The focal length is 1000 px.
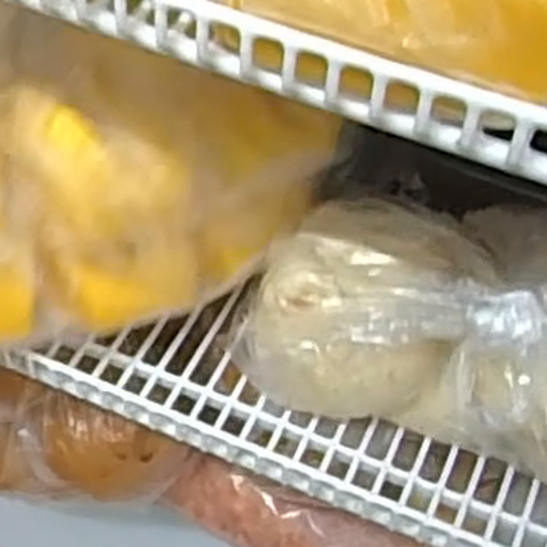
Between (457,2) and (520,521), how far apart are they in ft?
0.798

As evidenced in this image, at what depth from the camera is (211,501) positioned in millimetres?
563

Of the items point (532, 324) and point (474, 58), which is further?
point (532, 324)

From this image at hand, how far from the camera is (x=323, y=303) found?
38.4 cm

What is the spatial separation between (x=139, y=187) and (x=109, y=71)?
0.051m

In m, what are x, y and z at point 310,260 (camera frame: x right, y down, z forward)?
(0.015, -0.005, 0.394)

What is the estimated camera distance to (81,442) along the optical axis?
1.650ft

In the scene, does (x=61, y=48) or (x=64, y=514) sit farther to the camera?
(x=64, y=514)

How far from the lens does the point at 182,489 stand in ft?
1.856

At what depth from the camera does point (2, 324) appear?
1.286 feet

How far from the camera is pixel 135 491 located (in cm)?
51.3

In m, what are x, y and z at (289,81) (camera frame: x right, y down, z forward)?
(0.004, -0.048, 0.256)

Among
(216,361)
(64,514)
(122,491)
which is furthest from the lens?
(64,514)

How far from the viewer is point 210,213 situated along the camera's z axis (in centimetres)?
40.0

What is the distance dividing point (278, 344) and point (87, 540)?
1.001 feet

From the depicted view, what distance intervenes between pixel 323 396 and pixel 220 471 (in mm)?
178

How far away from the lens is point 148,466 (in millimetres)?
512

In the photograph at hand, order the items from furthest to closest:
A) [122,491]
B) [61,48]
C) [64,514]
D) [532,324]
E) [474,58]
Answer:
1. [64,514]
2. [122,491]
3. [61,48]
4. [532,324]
5. [474,58]

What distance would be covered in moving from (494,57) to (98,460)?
0.340m

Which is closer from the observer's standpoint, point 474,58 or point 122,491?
point 474,58

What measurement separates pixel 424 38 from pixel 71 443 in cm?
33.5

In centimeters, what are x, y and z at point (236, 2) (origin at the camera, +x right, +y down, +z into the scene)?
(-0.9, -6.6, 24.9)

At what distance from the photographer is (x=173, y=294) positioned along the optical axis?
41.1cm
